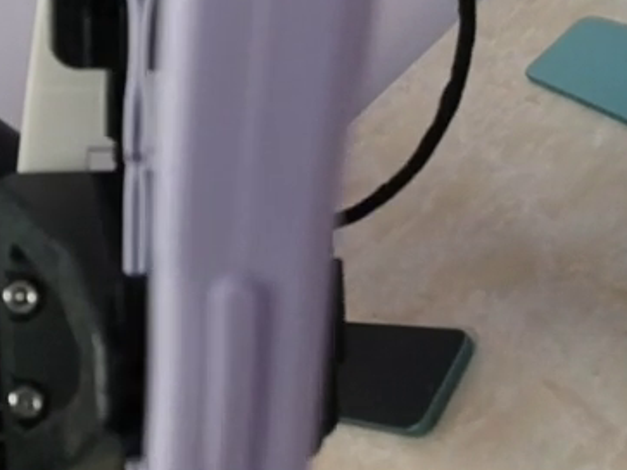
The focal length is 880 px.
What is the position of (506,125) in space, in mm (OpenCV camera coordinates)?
(144, -81, 644)

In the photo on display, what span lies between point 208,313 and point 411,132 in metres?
0.677

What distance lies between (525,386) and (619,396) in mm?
58

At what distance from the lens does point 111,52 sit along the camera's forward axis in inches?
7.32

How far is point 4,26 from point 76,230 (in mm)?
645

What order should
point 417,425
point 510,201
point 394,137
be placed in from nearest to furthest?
point 417,425, point 510,201, point 394,137

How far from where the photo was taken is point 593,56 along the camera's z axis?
620 millimetres

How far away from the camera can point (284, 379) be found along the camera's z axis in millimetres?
68

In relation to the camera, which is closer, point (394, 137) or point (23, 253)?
point (23, 253)

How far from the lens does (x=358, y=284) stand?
2.069ft

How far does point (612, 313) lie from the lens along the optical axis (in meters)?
0.457

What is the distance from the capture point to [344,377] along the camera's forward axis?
552mm

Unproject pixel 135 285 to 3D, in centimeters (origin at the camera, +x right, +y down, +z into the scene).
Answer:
(-2.7, 0.8, 13.3)

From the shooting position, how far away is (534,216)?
55.2cm

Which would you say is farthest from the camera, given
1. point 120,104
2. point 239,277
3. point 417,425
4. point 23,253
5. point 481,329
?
point 481,329

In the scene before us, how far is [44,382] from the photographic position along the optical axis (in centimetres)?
16.9

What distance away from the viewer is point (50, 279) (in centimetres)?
15.5

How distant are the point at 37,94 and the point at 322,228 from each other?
157mm

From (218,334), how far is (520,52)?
0.681 m

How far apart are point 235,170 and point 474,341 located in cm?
46.6

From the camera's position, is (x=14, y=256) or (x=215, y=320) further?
(x=14, y=256)

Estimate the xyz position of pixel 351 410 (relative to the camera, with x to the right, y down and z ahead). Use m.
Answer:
(0.023, 0.105, 0.525)

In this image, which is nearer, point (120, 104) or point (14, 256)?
point (14, 256)
